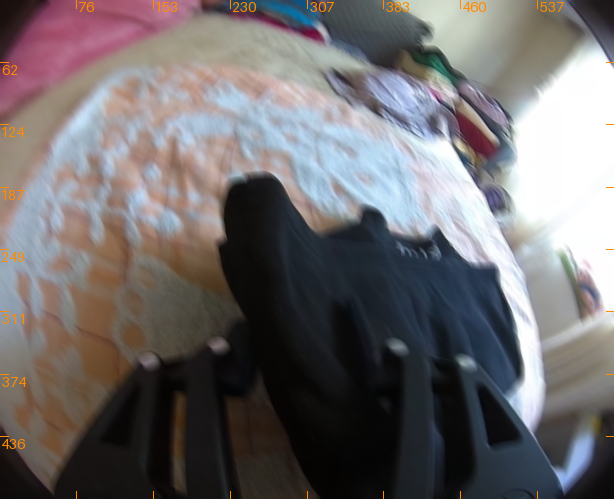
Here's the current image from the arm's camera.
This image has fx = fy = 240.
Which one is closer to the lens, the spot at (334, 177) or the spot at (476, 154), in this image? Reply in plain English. It's the spot at (334, 177).
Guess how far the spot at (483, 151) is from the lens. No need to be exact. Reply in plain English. Close to 52 inches.
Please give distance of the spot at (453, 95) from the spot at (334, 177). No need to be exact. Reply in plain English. It's about 64 inches.
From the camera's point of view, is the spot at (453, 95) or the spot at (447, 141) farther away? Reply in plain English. The spot at (453, 95) is deeper.
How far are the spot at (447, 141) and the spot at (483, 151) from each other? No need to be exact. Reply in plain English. I'd say 37 inches.
